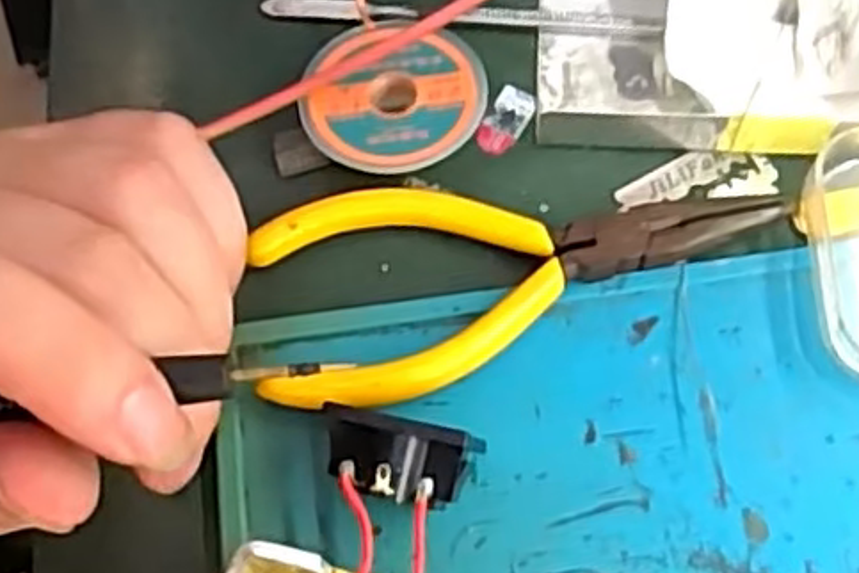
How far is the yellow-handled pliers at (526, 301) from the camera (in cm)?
25.0
